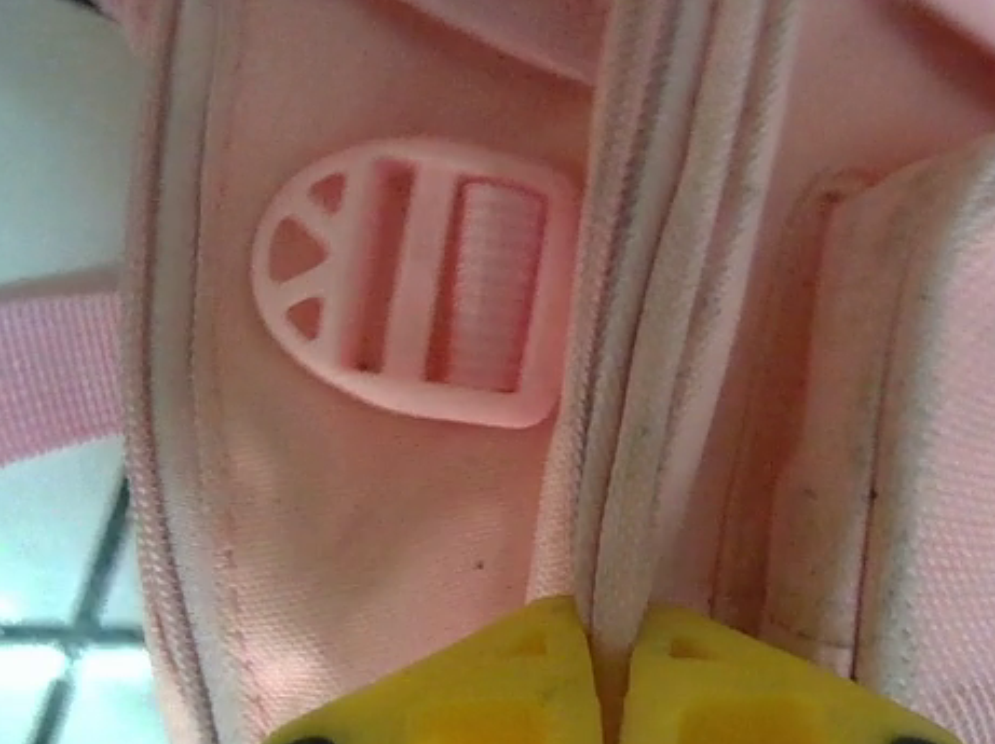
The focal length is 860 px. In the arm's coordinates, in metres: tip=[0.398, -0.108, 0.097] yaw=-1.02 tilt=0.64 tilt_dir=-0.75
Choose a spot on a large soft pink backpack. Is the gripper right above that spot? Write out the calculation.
Large soft pink backpack: pixel (724, 214)
Going straight down, the gripper lands at: (442, 515)
Offset right in the picture ≈ 0.014 m
Offset up in the picture ≈ 0.047 m
Picture right, in the arm's axes = (cos(yaw), sin(yaw)) = (cos(-1.02), sin(-1.02)) = (0.523, -0.852)
Picture up, in the arm's axes = (-sin(yaw), cos(yaw)) = (0.852, 0.523)
Move = offset right * picture right + offset up * picture up = 0.014 * (0.523, -0.852) + 0.047 * (0.852, 0.523) = (0.047, 0.013) m
Goal = tip + move = (0.398, -0.108) + (0.047, 0.013) = (0.445, -0.095) m
Distance to move = sqrt(0.047^2 + 0.013^2) = 0.049 m
Lined up (within 0.02 m)? 0.049 >= 0.02, so no
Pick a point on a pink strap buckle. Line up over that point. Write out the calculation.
Pink strap buckle: pixel (413, 262)
Going straight down, the gripper lands at: (442, 515)
Offset right in the picture ≈ -0.001 m
Offset up in the picture ≈ 0.036 m
Picture right, in the arm's axes = (cos(yaw), sin(yaw)) = (cos(-1.02), sin(-1.02)) = (0.523, -0.852)
Picture up, in the arm's axes = (-sin(yaw), cos(yaw)) = (0.852, 0.523)
Move = offset right * picture right + offset up * picture up = -0.001 * (0.523, -0.852) + 0.036 * (0.852, 0.523) = (0.030, 0.020) m
Goal = tip + move = (0.398, -0.108) + (0.030, 0.020) = (0.428, -0.088) m
Distance to move = sqrt(0.030^2 + 0.020^2) = 0.036 m
Already lined up (within 0.02 m)? 0.036 >= 0.02, so no
